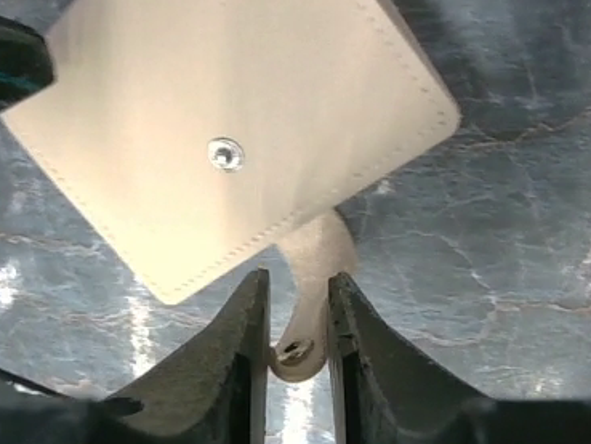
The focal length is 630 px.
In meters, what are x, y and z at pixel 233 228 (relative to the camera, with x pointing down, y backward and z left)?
(0.002, -0.162, 0.016)

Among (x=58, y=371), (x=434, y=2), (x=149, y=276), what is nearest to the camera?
(x=434, y=2)

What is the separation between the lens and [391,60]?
128mm

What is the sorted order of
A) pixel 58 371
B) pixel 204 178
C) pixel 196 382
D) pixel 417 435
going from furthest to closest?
pixel 58 371 > pixel 204 178 > pixel 196 382 > pixel 417 435

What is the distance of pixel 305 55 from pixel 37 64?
6.3 cm

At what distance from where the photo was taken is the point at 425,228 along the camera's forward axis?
0.16 m

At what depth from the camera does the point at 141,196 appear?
168 mm

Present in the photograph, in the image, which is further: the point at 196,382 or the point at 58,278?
the point at 58,278

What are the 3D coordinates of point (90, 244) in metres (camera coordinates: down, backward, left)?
(0.007, -0.209, 0.068)

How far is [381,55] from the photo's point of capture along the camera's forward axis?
12.8 cm

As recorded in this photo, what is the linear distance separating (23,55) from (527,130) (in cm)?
11.6

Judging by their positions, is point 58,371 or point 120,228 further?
point 58,371

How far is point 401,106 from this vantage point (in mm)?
132

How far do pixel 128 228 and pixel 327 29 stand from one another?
81 mm

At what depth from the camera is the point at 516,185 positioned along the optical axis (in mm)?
147

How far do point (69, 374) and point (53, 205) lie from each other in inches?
2.95

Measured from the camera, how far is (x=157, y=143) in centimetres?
15.8

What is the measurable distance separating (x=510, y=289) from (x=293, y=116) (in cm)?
7.1

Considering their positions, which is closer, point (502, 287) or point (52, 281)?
point (502, 287)

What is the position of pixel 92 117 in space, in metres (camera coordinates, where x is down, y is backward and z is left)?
(-0.027, -0.162, 0.052)

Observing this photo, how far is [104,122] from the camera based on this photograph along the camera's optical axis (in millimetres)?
161

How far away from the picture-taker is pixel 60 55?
0.16 m
